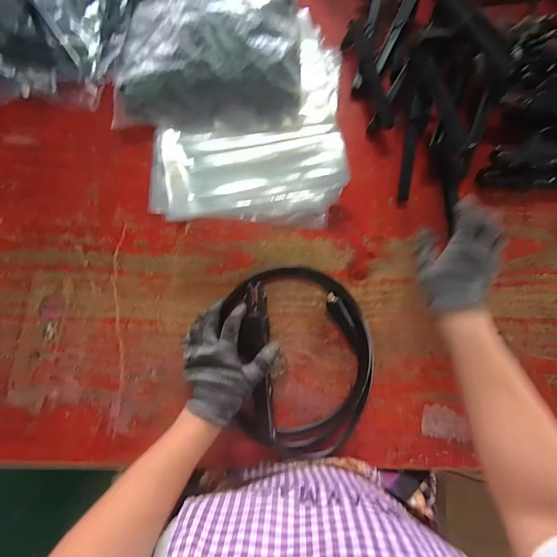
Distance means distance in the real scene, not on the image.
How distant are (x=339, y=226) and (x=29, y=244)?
45.9 cm

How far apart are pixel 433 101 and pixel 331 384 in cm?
43.9

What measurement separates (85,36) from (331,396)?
0.640 m

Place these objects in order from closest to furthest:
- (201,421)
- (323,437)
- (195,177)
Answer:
(201,421)
(323,437)
(195,177)

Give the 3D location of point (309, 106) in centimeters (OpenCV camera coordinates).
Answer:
(4.8, -26.4, 48.8)

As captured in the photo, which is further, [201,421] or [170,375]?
[170,375]

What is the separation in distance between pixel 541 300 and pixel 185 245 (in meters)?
0.527

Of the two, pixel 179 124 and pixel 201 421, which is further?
pixel 179 124

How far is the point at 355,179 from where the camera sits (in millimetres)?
484

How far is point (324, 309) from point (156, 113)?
381mm

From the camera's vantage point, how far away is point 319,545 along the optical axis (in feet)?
0.754

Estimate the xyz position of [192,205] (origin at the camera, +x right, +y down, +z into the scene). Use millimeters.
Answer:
(-125, -106, 461)

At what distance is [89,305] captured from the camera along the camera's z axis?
45.7 centimetres

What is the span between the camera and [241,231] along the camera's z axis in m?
0.473

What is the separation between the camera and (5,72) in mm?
479

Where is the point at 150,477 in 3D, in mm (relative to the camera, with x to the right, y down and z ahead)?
(-133, 207, 330)

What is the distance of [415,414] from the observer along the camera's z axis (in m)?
0.436

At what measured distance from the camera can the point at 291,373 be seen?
0.443m

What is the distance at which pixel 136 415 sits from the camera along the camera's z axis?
0.432 m

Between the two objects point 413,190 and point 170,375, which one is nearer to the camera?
point 170,375

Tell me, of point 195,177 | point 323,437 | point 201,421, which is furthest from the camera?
point 195,177

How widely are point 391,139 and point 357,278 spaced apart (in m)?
0.224

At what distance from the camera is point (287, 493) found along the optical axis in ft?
0.925
